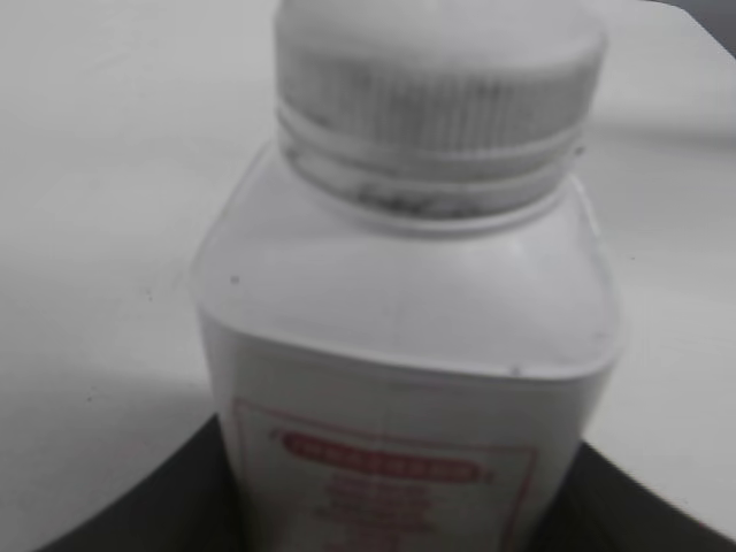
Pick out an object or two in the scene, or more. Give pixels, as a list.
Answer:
- bottle (408, 346)

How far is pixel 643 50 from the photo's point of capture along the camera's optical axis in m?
0.40

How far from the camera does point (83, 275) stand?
0.19 meters

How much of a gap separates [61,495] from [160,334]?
52mm

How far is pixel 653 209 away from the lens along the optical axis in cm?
24.5

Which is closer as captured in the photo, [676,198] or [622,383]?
[622,383]

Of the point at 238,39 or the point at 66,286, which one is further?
the point at 238,39

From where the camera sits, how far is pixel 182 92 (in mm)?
300

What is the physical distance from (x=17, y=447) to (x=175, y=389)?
0.126 feet

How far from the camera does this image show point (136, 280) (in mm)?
190

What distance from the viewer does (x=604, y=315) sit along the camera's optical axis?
0.629 ft

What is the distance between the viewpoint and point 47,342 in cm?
16.7

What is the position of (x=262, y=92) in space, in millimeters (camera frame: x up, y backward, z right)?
(89, -307, -57)

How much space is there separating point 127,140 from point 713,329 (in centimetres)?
24.7

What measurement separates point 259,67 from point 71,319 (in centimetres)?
20.6

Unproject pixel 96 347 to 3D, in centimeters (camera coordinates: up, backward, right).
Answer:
(-2.7, -16.7, -8.0)

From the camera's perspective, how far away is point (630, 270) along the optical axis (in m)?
0.21

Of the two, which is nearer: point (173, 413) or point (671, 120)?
point (173, 413)
